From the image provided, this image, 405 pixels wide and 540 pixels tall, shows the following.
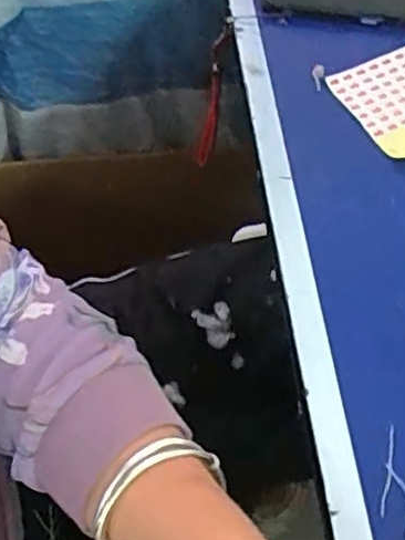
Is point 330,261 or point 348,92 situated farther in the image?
point 348,92

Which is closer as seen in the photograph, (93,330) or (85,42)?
(93,330)

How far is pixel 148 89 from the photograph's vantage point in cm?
70.4

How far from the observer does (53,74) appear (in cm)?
67.8

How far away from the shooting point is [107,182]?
79.2cm

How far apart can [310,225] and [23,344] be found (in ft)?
0.659

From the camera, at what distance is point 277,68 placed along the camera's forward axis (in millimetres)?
530

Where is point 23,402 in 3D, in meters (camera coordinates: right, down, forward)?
(-0.090, 0.066, 0.353)

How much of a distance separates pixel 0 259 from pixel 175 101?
1.267 feet

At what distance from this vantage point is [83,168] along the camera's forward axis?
789 mm

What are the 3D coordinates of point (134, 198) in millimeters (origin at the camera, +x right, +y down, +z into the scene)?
(-77, -81, 794)

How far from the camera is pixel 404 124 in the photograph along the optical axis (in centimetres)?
50.8

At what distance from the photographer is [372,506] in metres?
0.365

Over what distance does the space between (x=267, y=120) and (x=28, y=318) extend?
0.729 ft

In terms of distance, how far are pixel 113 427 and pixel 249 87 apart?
0.882ft

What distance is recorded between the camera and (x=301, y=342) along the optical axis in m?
0.411

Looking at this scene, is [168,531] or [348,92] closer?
[168,531]

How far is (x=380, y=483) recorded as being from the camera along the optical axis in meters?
0.374

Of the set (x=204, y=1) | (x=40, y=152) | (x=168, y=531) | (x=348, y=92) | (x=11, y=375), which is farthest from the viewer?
(x=40, y=152)

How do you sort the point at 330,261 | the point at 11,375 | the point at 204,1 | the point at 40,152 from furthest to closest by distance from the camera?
the point at 40,152 → the point at 204,1 → the point at 330,261 → the point at 11,375

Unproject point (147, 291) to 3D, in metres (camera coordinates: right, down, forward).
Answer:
(-0.043, 0.017, 0.552)

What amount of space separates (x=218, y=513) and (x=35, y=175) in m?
0.568

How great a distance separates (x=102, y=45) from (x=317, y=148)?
0.268 metres
